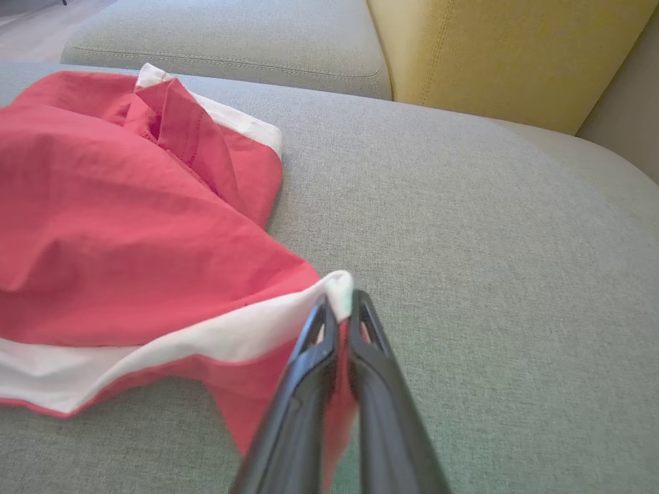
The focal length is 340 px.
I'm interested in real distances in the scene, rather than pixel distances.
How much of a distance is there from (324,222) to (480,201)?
132mm

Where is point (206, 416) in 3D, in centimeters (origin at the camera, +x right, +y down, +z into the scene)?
(-5.6, 7.6, 14.8)

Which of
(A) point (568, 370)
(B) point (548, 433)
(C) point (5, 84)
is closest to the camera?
(B) point (548, 433)

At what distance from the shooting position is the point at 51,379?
0.462ft

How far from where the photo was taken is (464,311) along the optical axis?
0.195m

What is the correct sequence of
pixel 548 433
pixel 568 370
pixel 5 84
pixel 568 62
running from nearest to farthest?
pixel 548 433, pixel 568 370, pixel 5 84, pixel 568 62

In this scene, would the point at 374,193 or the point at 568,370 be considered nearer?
the point at 568,370

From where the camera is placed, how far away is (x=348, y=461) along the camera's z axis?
0.133m

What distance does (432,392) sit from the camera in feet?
0.531

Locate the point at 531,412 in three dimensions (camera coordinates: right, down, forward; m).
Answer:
(0.101, 0.083, 0.159)

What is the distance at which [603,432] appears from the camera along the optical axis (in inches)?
6.11

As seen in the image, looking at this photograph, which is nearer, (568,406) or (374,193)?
(568,406)

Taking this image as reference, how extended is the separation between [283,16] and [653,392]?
74.5 cm

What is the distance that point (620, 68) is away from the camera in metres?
0.509

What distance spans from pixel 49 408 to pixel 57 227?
3.06 inches

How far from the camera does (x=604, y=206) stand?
0.967ft

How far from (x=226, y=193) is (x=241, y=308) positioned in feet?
0.312

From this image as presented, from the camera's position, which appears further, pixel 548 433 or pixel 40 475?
pixel 548 433

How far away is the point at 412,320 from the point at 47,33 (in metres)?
2.032

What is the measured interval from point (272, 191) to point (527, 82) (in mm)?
489

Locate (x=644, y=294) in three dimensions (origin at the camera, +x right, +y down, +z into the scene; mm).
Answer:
(220, 33, 222)

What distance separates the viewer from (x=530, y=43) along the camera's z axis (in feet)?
1.562

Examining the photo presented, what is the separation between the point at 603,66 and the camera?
1.620ft
